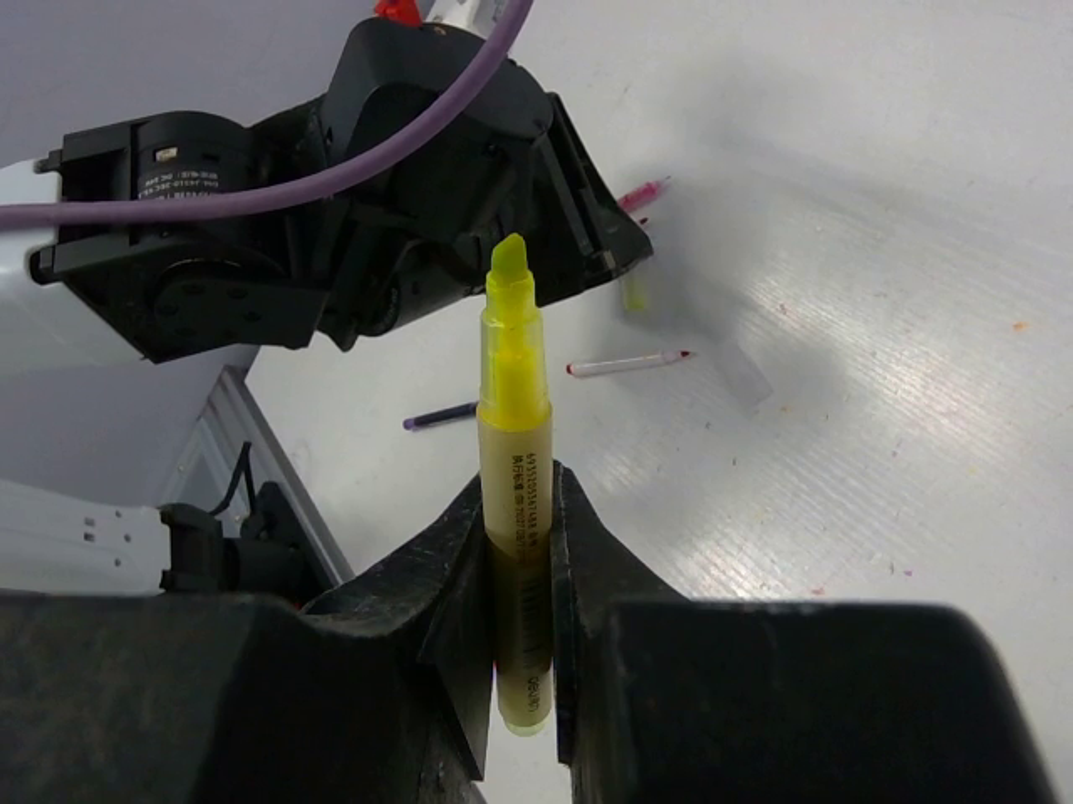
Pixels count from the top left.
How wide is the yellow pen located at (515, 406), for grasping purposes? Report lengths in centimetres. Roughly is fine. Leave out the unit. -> 1
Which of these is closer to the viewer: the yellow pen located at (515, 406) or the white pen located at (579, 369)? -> yellow pen
